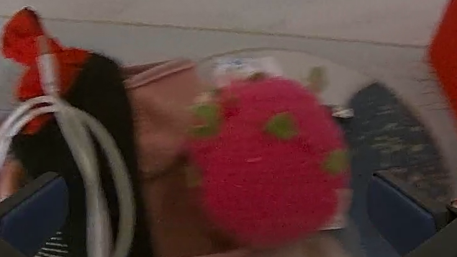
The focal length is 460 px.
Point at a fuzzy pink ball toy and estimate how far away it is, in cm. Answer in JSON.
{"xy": [269, 151], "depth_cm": 23.2}
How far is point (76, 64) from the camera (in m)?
0.257
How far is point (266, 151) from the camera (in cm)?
23.2
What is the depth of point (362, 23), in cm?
45.1
